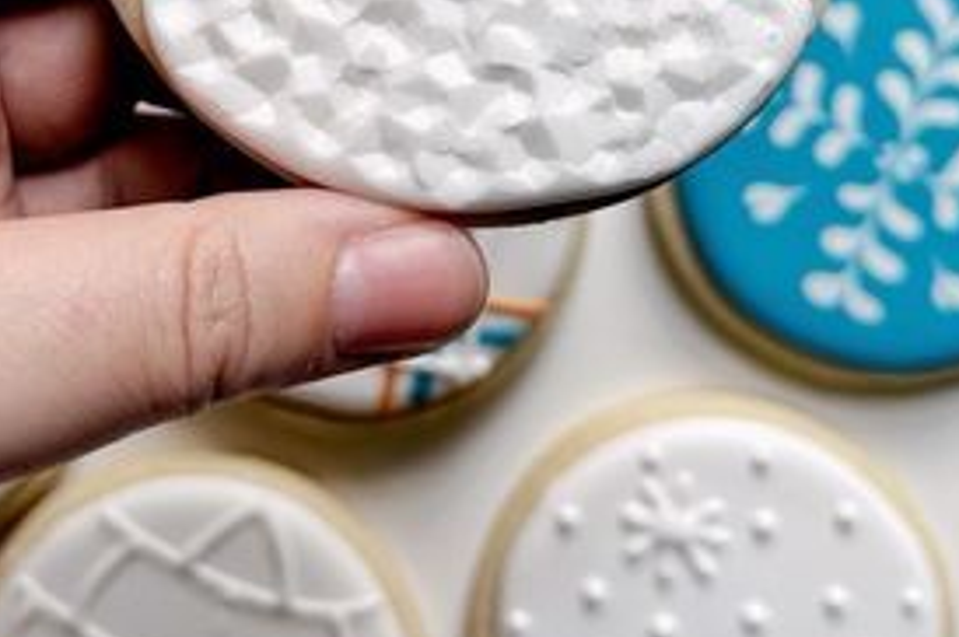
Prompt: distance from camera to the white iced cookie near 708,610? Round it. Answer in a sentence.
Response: The distance between the lens and the white iced cookie near 708,610 is 47 cm.

